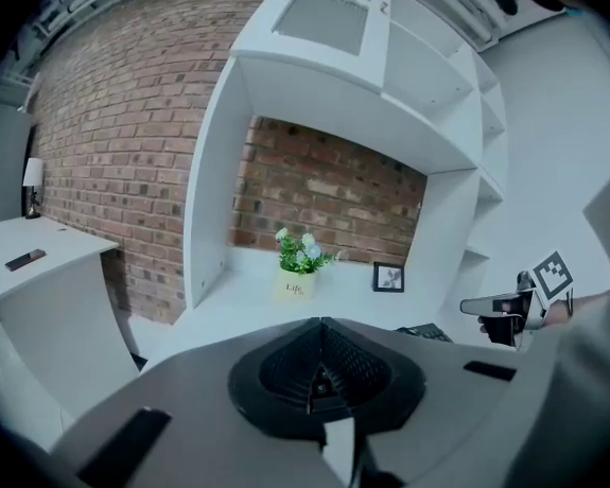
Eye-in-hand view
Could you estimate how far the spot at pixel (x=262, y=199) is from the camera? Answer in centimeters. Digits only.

53.9

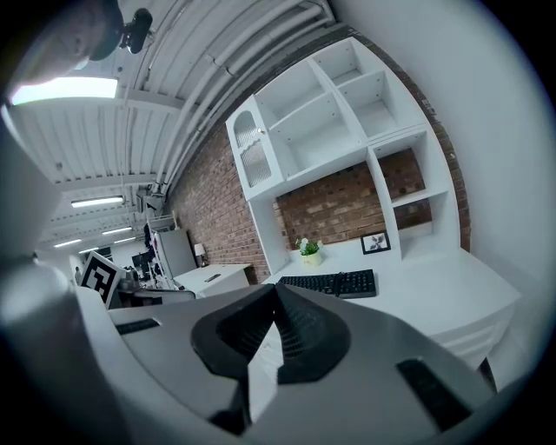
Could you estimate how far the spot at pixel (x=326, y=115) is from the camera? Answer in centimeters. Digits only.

60.6

